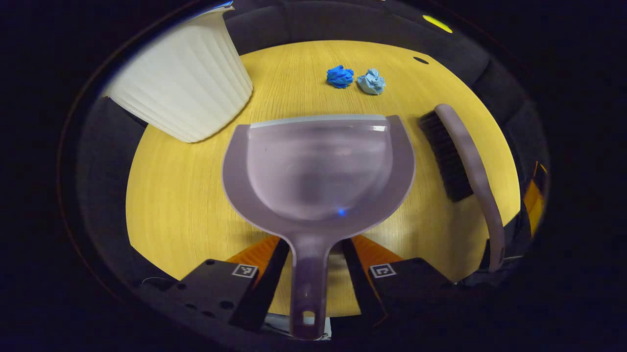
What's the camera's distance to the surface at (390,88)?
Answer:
21.5 cm
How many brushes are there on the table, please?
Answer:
One brush
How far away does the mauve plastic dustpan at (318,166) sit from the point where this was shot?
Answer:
17.0 cm
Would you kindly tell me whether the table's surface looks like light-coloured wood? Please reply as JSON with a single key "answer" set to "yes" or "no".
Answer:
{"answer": "yes"}
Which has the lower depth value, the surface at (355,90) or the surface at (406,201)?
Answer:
The surface at (406,201)
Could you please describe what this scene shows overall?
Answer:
A wide-angle view looks down on a light wooden table holding a mauve dustpan, a matching brush, a whitish ribbed bin and some crumpled blue scraps. Dark gripper parts with orange pieces and square markers are visible near the bottom. The surroundings are dark.
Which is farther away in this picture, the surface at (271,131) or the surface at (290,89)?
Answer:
The surface at (290,89)
